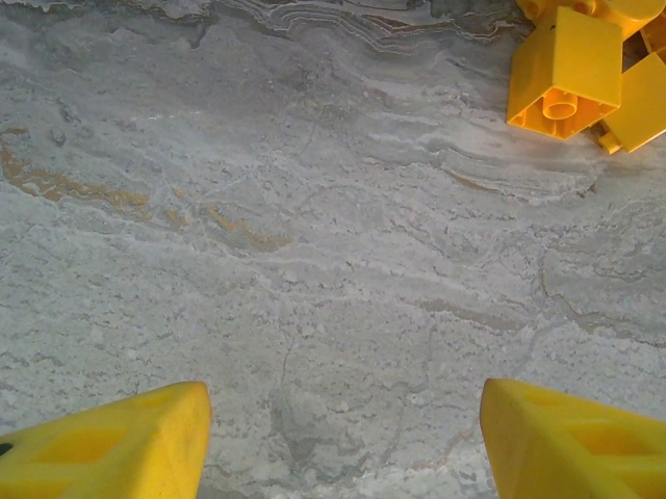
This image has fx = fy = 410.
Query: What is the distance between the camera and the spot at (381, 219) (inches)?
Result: 6.6
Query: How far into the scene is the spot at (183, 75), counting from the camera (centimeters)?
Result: 16.2
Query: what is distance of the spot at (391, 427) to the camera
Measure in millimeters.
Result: 153
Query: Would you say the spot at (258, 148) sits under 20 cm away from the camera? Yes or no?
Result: Yes.
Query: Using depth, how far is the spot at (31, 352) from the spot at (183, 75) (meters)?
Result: 0.115
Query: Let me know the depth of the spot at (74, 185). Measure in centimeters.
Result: 14.7
